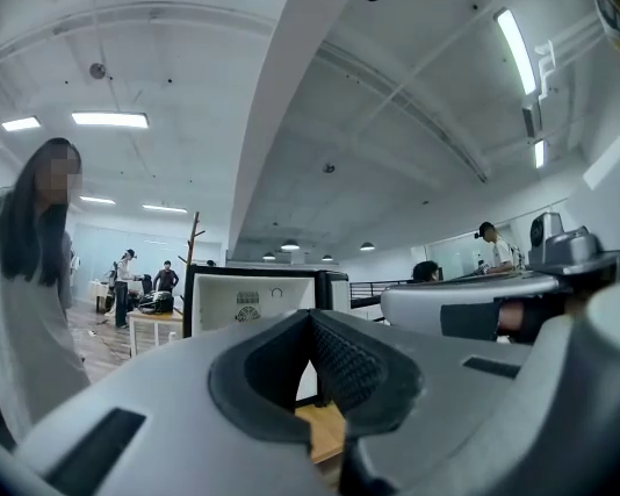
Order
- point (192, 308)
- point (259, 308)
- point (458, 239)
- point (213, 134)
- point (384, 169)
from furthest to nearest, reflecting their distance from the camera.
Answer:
point (458, 239) > point (384, 169) > point (213, 134) > point (259, 308) > point (192, 308)

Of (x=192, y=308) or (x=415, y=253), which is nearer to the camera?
(x=192, y=308)

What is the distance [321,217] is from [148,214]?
5.331 meters

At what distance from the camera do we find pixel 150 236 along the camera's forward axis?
155.80 inches

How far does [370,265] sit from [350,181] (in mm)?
3790

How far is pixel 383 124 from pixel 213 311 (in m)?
3.151

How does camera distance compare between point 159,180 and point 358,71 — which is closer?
point 358,71

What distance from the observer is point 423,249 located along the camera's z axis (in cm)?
611.1

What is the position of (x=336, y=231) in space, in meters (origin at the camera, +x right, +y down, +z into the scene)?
(0.952, -0.584, 6.301)

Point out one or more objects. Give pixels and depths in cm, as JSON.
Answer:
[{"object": "fridge", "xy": [250, 302], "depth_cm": 67.4}]

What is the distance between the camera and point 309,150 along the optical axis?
2.842 metres

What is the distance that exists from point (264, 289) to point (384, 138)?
314.3 cm

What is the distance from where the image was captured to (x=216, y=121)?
7.087ft

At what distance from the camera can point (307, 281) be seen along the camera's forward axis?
601mm

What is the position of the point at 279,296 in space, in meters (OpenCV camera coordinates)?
(-0.129, 0.209, 0.733)

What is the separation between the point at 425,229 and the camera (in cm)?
570.7

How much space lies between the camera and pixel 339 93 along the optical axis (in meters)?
1.799

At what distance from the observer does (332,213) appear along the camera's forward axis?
16.778 ft
